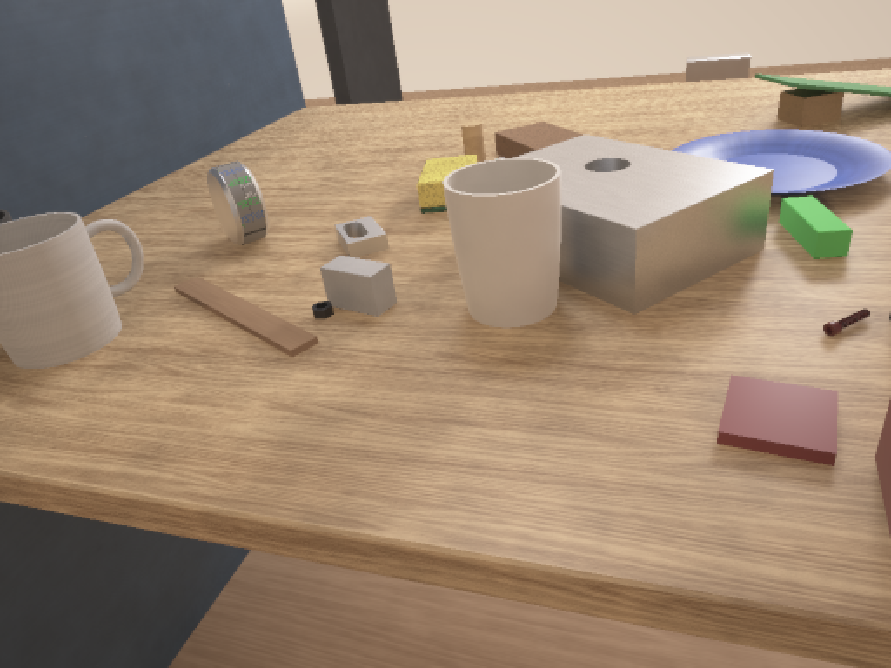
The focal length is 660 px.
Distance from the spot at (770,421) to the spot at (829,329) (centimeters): 12.0
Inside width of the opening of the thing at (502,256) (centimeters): 7.8
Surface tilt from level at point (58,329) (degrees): 87
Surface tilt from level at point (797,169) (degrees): 0
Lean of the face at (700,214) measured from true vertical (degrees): 0
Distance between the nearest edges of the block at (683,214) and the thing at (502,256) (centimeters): 1.3
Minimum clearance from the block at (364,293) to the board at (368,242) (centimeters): 7.6
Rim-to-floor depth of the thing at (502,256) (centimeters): 9.8
